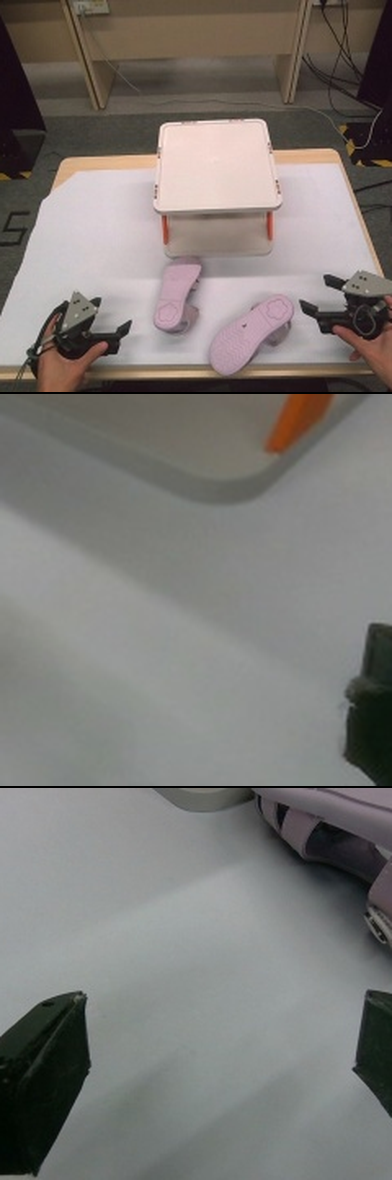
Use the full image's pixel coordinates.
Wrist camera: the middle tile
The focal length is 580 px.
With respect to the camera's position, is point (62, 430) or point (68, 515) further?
point (62, 430)

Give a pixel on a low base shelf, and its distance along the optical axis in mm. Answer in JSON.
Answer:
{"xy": [171, 403], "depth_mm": 278}

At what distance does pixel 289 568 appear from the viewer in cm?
21.8

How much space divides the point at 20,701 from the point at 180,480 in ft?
0.378

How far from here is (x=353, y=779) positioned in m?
0.164

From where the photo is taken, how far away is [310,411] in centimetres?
24.9

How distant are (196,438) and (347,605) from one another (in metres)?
0.101

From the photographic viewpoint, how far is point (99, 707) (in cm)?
17.0

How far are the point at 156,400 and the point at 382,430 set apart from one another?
0.104 meters

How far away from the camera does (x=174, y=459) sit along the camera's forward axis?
0.801 ft

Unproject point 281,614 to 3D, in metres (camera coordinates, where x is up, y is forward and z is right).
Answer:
(-0.008, 0.203, 0.028)

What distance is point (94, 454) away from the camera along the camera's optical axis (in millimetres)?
256

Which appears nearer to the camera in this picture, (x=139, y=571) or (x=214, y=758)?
(x=214, y=758)

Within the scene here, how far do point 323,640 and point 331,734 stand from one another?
0.112 feet

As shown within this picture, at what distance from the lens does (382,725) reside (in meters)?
0.096

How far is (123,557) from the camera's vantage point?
0.215 m

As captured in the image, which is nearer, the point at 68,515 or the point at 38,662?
the point at 38,662

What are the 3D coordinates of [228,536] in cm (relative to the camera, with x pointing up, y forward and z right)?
(2.0, 22.7, 1.1)
